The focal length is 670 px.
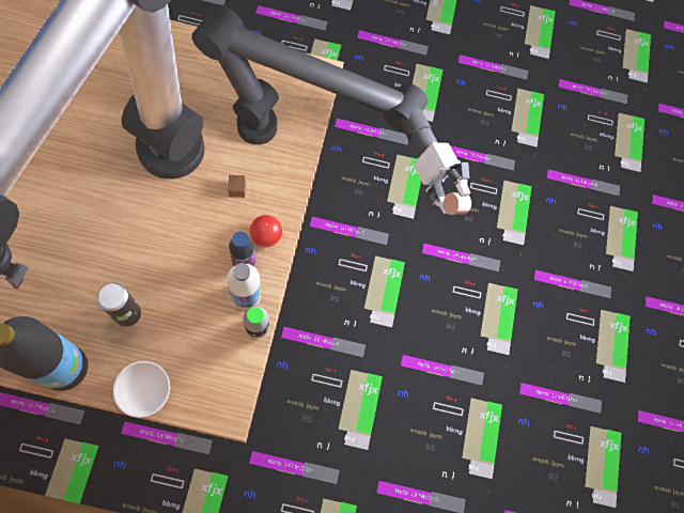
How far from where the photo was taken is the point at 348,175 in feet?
7.19

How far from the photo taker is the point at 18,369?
40.29 inches

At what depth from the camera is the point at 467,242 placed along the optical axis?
2.15 meters

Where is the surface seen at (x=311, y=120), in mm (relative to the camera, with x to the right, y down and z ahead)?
(-68, -303, 1477)

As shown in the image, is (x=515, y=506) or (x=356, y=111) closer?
(x=515, y=506)

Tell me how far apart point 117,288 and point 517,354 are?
4.279 feet

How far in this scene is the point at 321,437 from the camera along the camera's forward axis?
191.7 cm

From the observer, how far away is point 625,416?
79.50 inches

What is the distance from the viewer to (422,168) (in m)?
1.30

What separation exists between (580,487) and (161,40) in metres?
1.67

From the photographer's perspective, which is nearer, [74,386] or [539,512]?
[74,386]

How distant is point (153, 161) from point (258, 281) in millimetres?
366

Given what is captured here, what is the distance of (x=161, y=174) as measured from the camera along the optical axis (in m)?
1.38

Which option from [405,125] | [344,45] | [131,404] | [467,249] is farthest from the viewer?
[344,45]

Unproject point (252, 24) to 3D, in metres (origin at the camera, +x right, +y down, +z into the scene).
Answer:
(-0.315, -0.819, 2.345)

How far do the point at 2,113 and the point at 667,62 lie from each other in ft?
7.68

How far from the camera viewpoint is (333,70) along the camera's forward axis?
1273 millimetres
